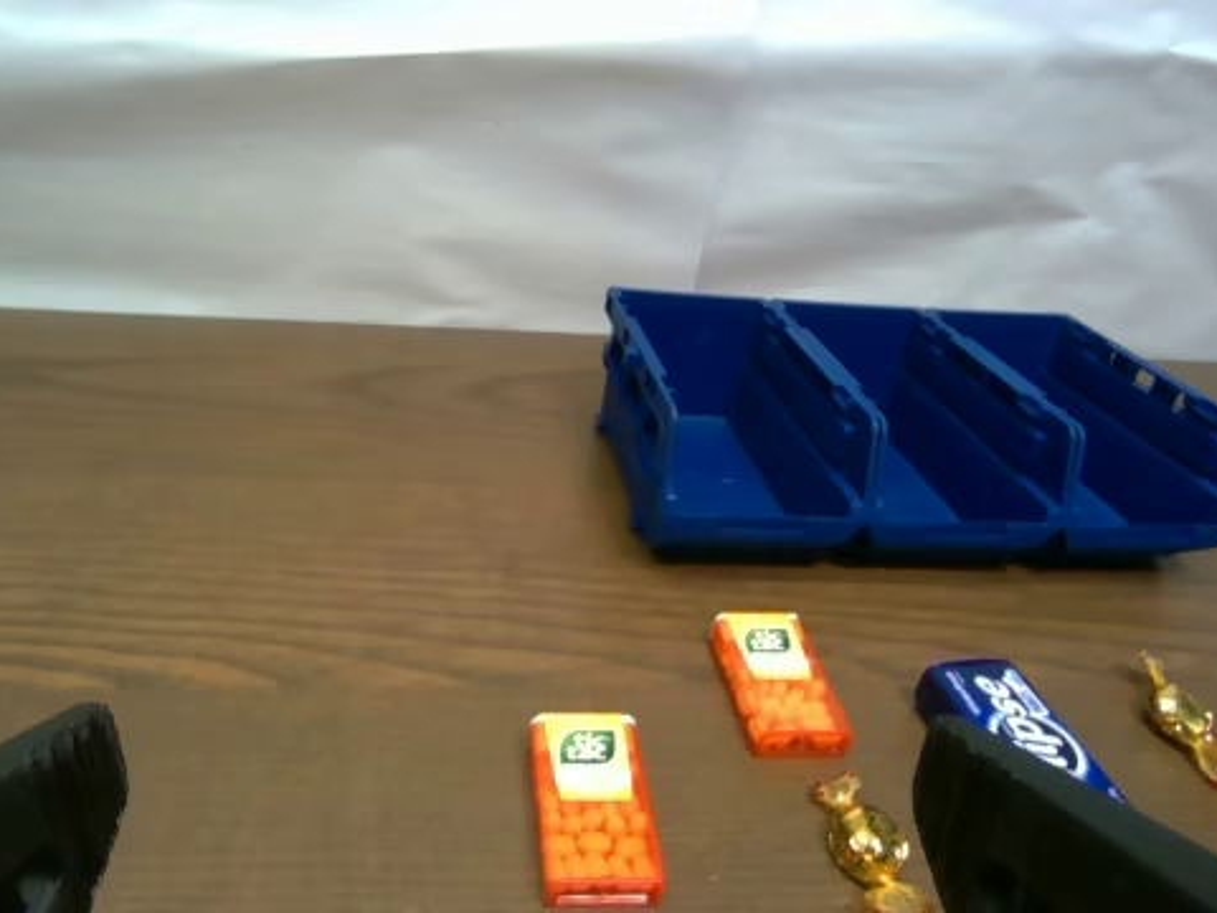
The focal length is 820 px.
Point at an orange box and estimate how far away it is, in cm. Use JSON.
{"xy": [597, 812], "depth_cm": 26.7}
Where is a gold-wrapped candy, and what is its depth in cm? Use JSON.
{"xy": [865, 840], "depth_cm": 26.7}
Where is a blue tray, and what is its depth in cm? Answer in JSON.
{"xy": [820, 427], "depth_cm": 40.6}
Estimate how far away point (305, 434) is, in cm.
47.5
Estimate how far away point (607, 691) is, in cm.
32.8
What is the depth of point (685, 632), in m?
0.359
